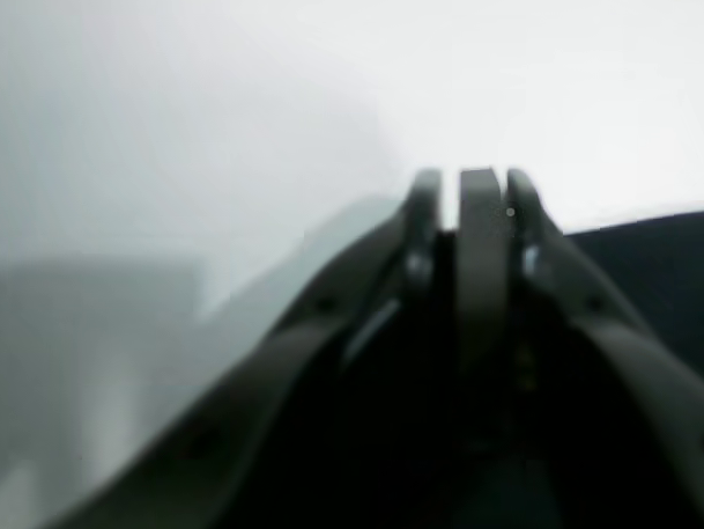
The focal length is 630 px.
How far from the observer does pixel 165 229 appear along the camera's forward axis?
148 mm

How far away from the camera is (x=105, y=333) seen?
0.493ft

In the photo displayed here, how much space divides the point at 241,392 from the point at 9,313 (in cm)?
10.0

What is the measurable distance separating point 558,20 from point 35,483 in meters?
0.153

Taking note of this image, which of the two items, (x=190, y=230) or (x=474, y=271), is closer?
(x=474, y=271)

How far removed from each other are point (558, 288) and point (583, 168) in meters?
0.057

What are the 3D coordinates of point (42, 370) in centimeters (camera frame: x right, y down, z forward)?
(-6.5, 2.2, 15.2)

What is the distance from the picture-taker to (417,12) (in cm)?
13.9

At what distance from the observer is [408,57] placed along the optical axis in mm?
139

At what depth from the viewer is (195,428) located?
0.070 metres

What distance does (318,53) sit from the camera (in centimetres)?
14.3

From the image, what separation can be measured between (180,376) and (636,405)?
4.17 inches

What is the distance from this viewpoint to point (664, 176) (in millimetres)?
129

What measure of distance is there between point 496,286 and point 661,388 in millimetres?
36

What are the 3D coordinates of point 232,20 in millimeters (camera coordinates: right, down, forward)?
(-26, -56, 146)

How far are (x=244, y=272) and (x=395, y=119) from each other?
0.156 ft

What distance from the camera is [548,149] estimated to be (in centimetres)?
13.4

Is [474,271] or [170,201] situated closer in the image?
[474,271]

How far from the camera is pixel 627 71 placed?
131 millimetres

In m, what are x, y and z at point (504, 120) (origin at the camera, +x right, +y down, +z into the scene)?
(0.034, -0.032, 0.136)

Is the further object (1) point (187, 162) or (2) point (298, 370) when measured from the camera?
(1) point (187, 162)
